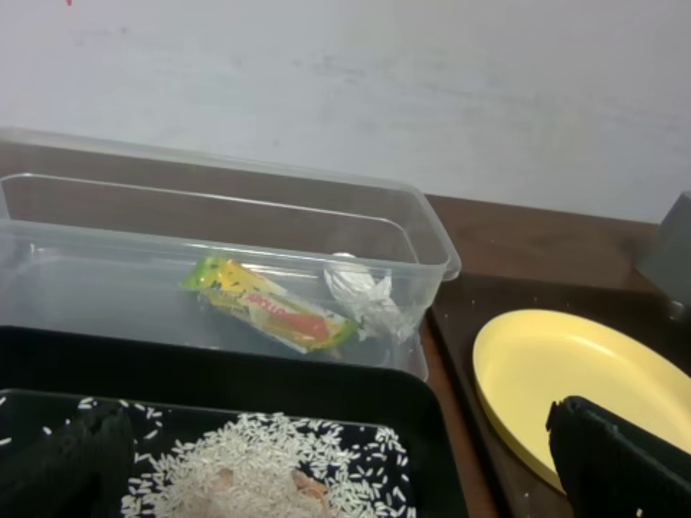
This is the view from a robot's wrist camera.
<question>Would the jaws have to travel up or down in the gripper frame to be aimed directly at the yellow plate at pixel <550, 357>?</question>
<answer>For pointing at the yellow plate at pixel <550, 357>, the required vertical shift in the gripper's frame is down.</answer>
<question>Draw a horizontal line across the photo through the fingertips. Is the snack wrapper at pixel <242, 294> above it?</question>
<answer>Yes.</answer>
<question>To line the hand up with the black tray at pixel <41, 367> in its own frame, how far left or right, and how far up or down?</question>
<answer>In the gripper's frame, pointing the fingers straight at the black tray at pixel <41, 367> calls for a shift of 0.168 meters to the left and 0.099 meters down.</answer>
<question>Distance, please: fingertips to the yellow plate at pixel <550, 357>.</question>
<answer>0.336 meters from the fingertips.</answer>
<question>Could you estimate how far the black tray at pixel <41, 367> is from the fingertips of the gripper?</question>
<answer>Around 0.238 meters to the black tray at pixel <41, 367>.</answer>
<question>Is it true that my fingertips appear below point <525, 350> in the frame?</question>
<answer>Yes.</answer>
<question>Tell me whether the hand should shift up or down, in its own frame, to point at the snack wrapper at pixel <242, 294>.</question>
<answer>For pointing at the snack wrapper at pixel <242, 294>, the required vertical shift in the gripper's own frame is down.</answer>
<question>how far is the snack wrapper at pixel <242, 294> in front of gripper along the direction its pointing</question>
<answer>The snack wrapper at pixel <242, 294>: 0.163 meters.</answer>
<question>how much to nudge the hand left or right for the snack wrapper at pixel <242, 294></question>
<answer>My estimate is 0.054 meters to the left.</answer>
